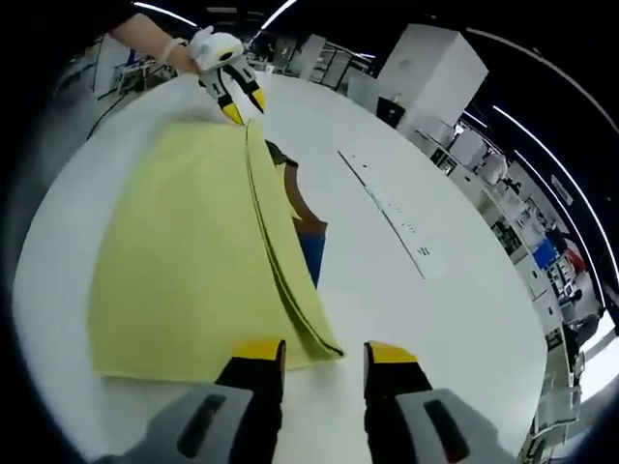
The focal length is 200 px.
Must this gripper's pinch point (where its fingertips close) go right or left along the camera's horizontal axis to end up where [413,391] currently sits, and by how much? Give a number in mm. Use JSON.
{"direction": "right", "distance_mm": 25}

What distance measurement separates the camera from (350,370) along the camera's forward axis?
5.16 inches

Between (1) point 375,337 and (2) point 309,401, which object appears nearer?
(2) point 309,401

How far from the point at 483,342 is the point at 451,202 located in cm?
42.2

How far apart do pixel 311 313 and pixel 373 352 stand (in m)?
0.06

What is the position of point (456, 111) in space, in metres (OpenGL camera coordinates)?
(2.025, 2.016, -2.058)

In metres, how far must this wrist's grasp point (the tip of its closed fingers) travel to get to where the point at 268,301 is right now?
0.05

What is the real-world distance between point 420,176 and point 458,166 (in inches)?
69.18

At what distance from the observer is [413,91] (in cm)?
187.2

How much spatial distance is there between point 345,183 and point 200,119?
0.31m

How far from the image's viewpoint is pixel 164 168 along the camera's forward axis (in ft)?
0.58

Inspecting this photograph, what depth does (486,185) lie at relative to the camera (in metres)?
1.67

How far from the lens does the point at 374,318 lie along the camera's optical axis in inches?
6.63

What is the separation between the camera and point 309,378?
0.12 metres

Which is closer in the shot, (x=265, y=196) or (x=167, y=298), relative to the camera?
(x=167, y=298)

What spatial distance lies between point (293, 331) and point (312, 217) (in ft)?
0.40

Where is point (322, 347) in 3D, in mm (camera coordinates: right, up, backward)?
(1, -71, -131)

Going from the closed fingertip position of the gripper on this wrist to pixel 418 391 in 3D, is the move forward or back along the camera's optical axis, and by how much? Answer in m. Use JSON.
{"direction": "back", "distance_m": 0.069}

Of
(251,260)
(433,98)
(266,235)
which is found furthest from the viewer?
(433,98)

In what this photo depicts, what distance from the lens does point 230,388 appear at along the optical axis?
0.187 ft

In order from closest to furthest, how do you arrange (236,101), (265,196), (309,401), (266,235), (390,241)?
(309,401) < (266,235) < (265,196) < (390,241) < (236,101)

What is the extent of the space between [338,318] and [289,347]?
0.162ft

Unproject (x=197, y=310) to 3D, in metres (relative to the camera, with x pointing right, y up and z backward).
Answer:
(-0.081, -0.043, -0.112)

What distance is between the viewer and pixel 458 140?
1638 mm

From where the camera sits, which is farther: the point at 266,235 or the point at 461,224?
the point at 461,224

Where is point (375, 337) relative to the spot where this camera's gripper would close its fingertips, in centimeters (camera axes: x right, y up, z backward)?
(3.5, -2.3, -2.9)

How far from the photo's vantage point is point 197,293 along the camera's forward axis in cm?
11.9
